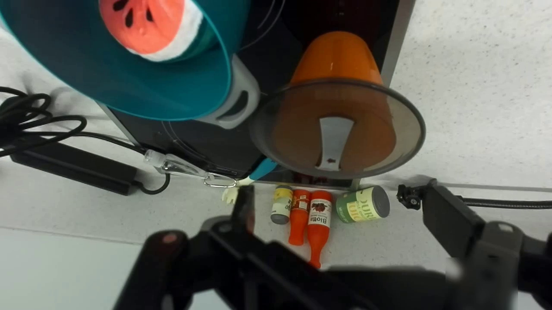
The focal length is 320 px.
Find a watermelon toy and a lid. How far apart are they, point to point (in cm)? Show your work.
Watermelon toy: pixel (161, 29), depth ≈ 18.1 cm
Lid: pixel (338, 127), depth ≈ 18.9 cm
Difference in the image plane ≈ 11.7 cm
Depth difference = 18.9 - 18.1 = 0.8 cm
Total distance = √(difference in the image plane² + depth difference²) = √(11.7² + 0.8²) = 11.7 cm
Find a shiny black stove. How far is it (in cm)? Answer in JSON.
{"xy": [223, 153], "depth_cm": 42.2}
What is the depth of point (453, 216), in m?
0.132
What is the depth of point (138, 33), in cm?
19.1
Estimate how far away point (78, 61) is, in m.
0.198
